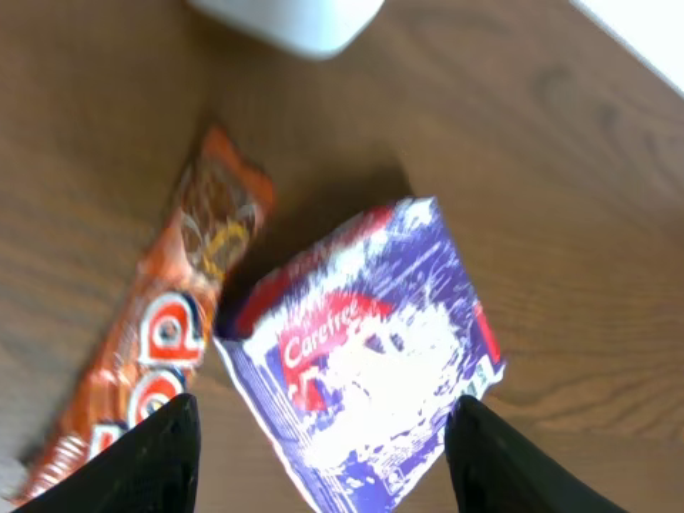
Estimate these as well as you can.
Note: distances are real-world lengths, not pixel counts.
Going straight from the spot at (569, 413) to the spot at (597, 460) covers 0.063 metres.
In this image, the depth of the spot at (569, 413) is roughly 0.380 metres.
The distance from the camera to the spot at (639, 248) comes out to 0.441 metres.
